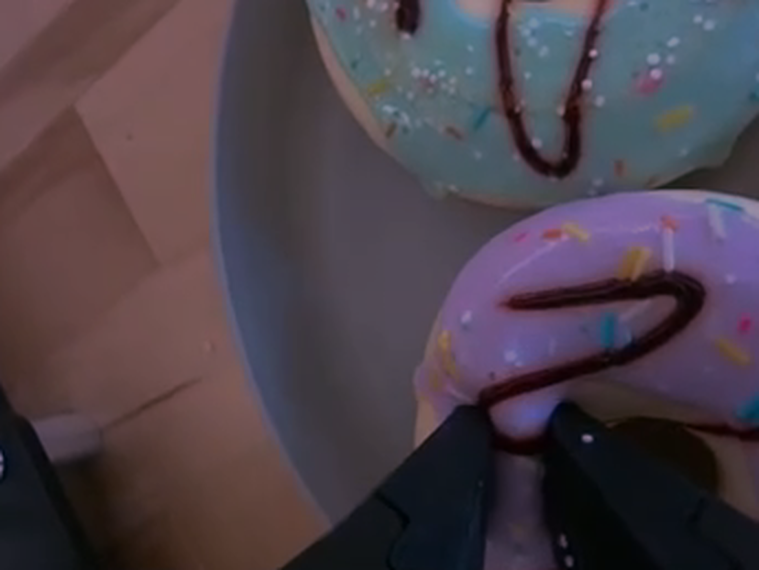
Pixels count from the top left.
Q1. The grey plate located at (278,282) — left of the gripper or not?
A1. Yes.

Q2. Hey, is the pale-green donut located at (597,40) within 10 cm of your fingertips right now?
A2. Yes.

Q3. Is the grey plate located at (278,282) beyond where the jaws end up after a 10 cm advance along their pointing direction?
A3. No.

